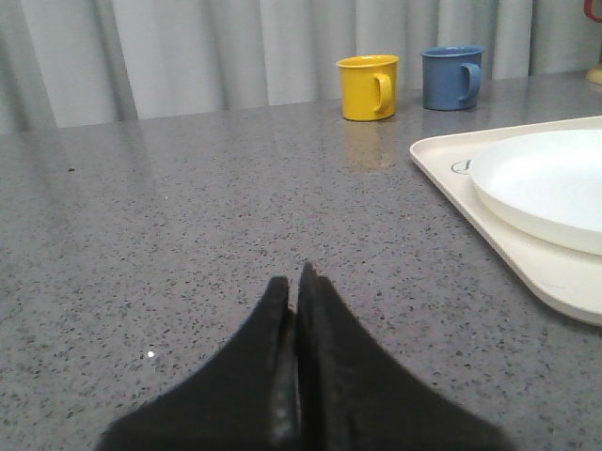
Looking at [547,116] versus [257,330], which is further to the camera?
[547,116]

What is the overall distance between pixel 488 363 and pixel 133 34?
62.7 cm

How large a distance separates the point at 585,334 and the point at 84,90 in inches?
26.78

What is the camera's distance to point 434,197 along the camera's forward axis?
1.164 ft

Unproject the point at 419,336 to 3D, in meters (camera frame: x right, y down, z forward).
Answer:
(0.056, 0.062, 0.218)

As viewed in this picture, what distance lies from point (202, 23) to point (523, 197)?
500 mm

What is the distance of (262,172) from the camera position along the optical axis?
0.442 meters

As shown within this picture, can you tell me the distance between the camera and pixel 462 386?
190 mm

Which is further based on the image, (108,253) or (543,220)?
(108,253)

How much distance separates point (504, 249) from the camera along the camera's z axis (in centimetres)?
25.7

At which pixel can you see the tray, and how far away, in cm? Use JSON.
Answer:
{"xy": [527, 272], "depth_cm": 23.6}

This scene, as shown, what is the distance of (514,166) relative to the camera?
37.7 cm

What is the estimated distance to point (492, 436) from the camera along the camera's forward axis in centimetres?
5.7

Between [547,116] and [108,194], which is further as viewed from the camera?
[547,116]

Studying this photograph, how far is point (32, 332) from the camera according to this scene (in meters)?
0.251

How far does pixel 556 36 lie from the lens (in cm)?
70.0

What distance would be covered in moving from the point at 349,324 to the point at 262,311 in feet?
0.064

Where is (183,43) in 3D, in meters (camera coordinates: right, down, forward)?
(-0.167, -0.228, 0.656)
